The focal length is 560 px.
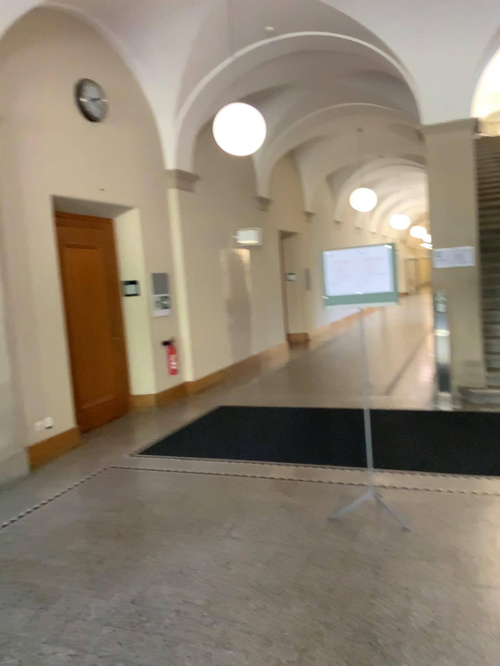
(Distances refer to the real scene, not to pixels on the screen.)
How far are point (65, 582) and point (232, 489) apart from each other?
59.5 inches

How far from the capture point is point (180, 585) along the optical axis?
119 inches

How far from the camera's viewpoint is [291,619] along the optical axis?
267 centimetres

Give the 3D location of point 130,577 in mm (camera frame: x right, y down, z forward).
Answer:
(-666, 1416, 3133)

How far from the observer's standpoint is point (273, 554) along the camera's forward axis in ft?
10.8

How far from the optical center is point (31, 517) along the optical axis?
4.05 metres

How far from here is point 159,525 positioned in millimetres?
3766

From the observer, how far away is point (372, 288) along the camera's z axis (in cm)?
361

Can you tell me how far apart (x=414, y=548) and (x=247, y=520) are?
1103 millimetres

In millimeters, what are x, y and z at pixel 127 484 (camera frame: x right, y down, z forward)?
(-994, 1299, 4574)

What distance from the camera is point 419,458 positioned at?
184 inches

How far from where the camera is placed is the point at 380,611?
2674 mm

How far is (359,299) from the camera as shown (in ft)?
12.1

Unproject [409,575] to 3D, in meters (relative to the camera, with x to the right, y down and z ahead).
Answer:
(0.85, 1.32, 2.96)

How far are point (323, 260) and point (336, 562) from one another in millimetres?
1839
